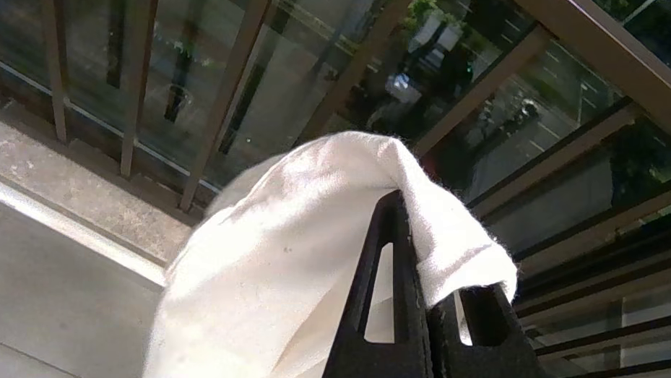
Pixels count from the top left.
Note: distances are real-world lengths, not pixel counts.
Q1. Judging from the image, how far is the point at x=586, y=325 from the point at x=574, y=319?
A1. 24 mm

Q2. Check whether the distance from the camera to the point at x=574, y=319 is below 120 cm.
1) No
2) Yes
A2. 2) Yes

